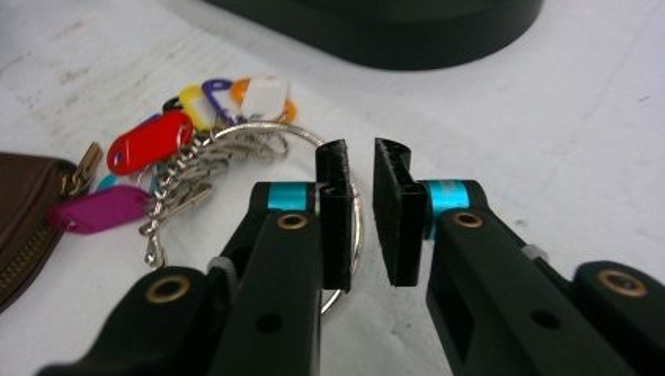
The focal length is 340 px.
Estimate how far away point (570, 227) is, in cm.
12.6
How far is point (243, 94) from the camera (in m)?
0.194
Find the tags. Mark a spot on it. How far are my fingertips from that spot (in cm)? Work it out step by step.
Where the fingertips would meet: pixel (359, 207), depth: about 11.2 cm
Tags: pixel (148, 141), depth: about 15.2 cm
Ahead = object depth - fingertip depth = 15.2 - 11.2 = 4.0 cm
Right of the fingertips: about -9.1 cm
Down from the fingertips: about -2.7 cm
Total distance = sqrt(ahead^2 + right^2 + down^2) = sqrt(4.0^2 + (-9.1)^2 + (-2.7)^2) = 10.3 cm
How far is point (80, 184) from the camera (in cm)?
16.5
